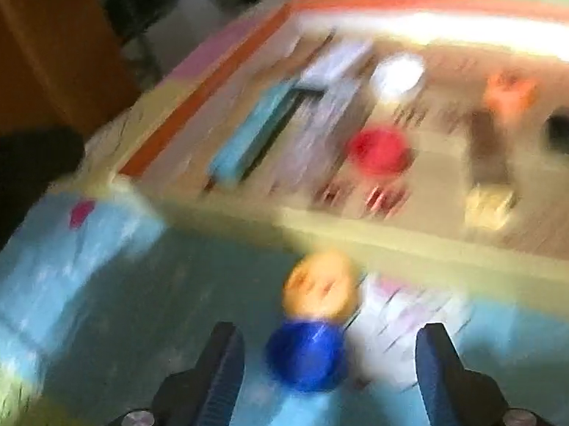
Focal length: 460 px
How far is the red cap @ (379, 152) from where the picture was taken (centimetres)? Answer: Estimated at 23.3 cm.
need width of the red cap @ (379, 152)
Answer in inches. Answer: Maybe 1.3 in.
